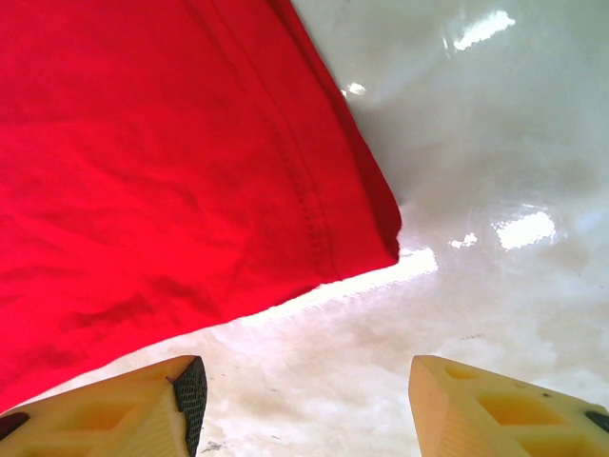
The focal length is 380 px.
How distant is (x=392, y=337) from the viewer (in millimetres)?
140

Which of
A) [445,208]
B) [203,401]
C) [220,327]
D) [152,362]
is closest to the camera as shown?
[203,401]

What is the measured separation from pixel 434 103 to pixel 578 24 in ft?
0.115

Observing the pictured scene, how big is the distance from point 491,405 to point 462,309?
0.201 ft

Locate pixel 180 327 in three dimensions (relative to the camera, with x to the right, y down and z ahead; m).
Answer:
(-0.053, 0.040, 0.158)

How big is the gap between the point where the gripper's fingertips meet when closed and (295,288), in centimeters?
4.5

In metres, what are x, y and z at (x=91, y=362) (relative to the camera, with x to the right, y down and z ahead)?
(-0.104, 0.063, 0.181)

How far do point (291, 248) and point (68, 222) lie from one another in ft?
0.292

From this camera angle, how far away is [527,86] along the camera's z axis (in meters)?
0.095

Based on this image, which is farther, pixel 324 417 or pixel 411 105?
pixel 324 417

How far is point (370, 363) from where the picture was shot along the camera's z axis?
0.149 m

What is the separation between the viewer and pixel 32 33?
0.362ft

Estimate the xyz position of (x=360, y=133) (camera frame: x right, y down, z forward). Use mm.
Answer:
(16, -29, 108)

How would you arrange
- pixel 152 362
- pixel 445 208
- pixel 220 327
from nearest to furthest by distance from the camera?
1. pixel 445 208
2. pixel 220 327
3. pixel 152 362

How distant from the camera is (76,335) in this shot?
174 mm

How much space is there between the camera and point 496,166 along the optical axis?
0.345ft

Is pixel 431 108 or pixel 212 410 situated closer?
pixel 431 108

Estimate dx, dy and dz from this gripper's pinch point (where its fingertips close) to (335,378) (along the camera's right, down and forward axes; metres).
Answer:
(0.012, 0.026, 0.063)

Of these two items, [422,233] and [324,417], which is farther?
[324,417]

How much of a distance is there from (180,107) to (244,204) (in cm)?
3.5

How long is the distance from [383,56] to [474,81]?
0.024m

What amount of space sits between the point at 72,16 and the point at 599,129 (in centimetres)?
14.6

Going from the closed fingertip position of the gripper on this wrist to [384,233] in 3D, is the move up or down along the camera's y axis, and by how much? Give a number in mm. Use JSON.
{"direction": "up", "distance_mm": 35}

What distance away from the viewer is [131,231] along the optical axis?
0.138 m

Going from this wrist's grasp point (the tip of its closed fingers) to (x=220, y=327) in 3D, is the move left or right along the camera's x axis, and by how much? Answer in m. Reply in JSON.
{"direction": "left", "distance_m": 0.036}

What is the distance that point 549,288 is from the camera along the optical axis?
11.8 centimetres

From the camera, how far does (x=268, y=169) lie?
0.116 metres
